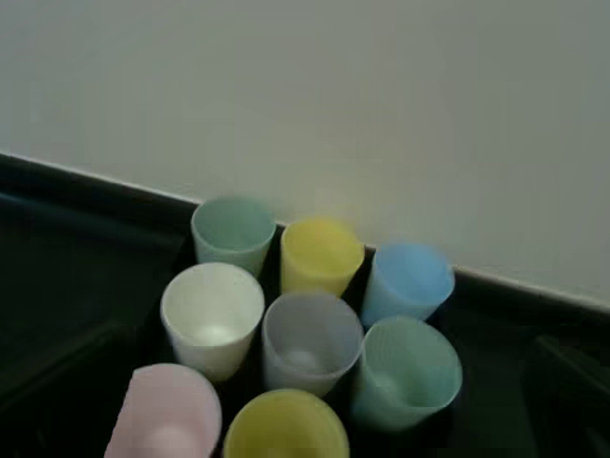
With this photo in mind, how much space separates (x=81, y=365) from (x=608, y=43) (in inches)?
14.60

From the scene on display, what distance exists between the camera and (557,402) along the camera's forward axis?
8.4 centimetres

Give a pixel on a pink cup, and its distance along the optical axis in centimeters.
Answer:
[164, 414], 28.5 centimeters

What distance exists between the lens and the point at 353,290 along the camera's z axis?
44.8cm

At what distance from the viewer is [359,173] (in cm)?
41.1

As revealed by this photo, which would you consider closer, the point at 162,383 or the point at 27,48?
the point at 162,383

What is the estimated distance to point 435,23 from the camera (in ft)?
1.01

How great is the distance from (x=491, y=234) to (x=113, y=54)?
0.41 meters

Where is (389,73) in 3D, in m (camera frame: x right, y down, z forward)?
(0.070, -0.128, 0.339)

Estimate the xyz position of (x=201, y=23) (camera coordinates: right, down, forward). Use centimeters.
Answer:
(-8.8, -17.4, 34.8)

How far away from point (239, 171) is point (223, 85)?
92 mm

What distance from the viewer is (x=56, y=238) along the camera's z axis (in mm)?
464

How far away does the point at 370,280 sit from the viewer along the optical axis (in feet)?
1.28

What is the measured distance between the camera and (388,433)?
325 millimetres

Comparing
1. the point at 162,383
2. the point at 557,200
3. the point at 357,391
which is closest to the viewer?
the point at 162,383

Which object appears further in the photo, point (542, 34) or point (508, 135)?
point (508, 135)

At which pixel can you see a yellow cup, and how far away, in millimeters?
[287, 426], 284 millimeters

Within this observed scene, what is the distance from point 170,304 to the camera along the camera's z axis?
0.32 metres

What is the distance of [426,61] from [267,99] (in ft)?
0.47
